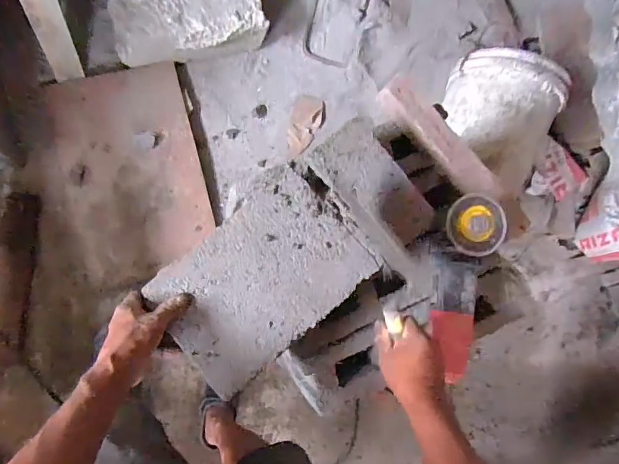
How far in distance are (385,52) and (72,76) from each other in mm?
924

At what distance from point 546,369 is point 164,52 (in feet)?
4.967

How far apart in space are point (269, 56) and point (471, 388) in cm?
122.3

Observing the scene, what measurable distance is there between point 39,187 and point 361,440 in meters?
1.160

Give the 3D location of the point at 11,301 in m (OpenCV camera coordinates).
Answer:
(-0.789, 0.185, 1.063)

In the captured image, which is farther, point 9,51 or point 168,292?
point 9,51

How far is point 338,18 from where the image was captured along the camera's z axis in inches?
53.99

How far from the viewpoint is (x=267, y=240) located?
589mm

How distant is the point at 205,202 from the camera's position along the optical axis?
3.933 ft

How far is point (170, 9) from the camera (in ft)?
3.517

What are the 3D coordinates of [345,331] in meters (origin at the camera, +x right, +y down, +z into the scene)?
(0.056, 0.164, 0.711)

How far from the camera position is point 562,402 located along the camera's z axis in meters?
1.440

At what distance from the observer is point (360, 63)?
139.3 cm

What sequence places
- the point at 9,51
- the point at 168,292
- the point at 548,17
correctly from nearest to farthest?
the point at 168,292 < the point at 9,51 < the point at 548,17

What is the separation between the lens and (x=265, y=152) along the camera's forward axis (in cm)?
131.1

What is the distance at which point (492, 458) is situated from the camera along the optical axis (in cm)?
133.6

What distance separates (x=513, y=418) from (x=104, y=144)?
1485mm

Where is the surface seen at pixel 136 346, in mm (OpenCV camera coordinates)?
(-201, 133, 477)

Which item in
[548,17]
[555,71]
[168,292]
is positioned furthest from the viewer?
[548,17]

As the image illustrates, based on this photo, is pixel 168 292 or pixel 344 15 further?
pixel 344 15

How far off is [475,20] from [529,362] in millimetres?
1111

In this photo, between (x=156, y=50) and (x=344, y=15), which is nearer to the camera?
(x=156, y=50)

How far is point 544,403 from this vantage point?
1.428 meters
